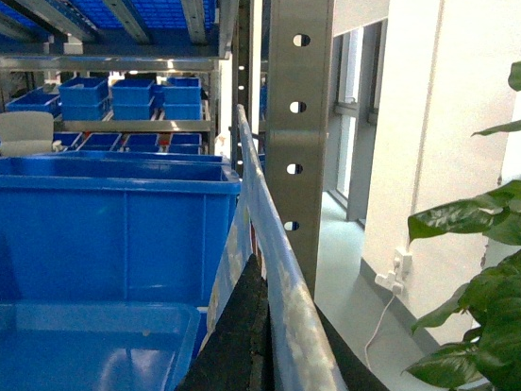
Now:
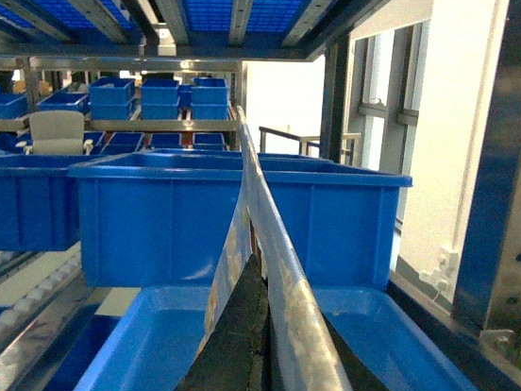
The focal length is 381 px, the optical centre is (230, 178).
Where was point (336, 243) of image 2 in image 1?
[154, 254]
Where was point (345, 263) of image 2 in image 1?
[166, 277]
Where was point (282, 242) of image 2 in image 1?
on the gripper
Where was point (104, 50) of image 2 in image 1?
[8, 48]
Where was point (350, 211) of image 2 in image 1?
[167, 219]
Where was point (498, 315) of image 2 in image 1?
hidden
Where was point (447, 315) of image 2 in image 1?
hidden
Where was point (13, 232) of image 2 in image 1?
out of view
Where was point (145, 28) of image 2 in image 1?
[44, 25]
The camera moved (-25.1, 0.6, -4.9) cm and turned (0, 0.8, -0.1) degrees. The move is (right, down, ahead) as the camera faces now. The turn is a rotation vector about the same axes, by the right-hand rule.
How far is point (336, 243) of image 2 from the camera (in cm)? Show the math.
Match in image 1: (154, 254)
Lens distortion: small
Corrected for the turn = (154, 254) rotated by (0, -0.8, 0.1) degrees = (148, 254)
Shift in x = 148 - 336 = -188 px
Pixels from centre = 148 - 230 = -82 px
Depth = (focal length · move right - pixels from centre · move ahead) / shift = (381 · (-25.1) - (-82) · (-4.9)) / (-188) = (-9563.1 - 401.8) / (-188) = -9964.9 / (-188) = 53.0 cm
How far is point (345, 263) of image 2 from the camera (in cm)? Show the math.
Match in image 1: (166, 277)
Lens distortion: small
Corrected for the turn = (166, 277) rotated by (0, -0.8, 0.1) degrees = (160, 277)
Shift in x = 160 - 345 = -185 px
Pixels from centre = 160 - 230 = -70 px
Depth = (focal length · move right - pixels from centre · move ahead) / shift = (381 · (-25.1) - (-70) · (-4.9)) / (-185) = (-9563.1 - 343) / (-185) = -9906.1 / (-185) = 53.5 cm
